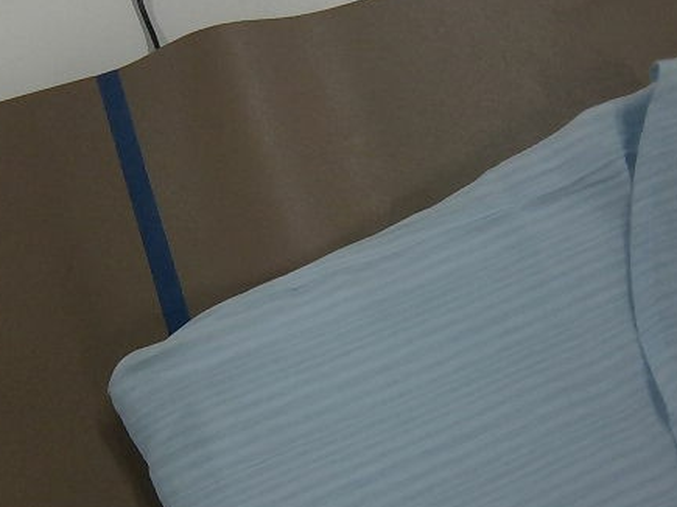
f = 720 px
<question>depth of the surface at (193,90)
Measure in inches.</question>
<answer>Close to 12 inches.</answer>
<question>what is distance of the surface at (238,145) to the camera
Measure in inches.</question>
<answer>12 inches, roughly.</answer>
<question>How far is the surface at (439,132) away from the surface at (643,192)? Measure in inches.</question>
<answer>They're about 3 inches apart.</answer>
<question>the camera and the surface at (234,227) more than 20 inches apart? Return a boolean.</question>
<answer>False</answer>
<question>From where this photo was taken, how far away is the surface at (439,132)? Measure in inches.</question>
<answer>Around 13 inches.</answer>
<question>distance from camera to the surface at (643,192)? Measure in inches.</question>
<answer>12 inches.</answer>
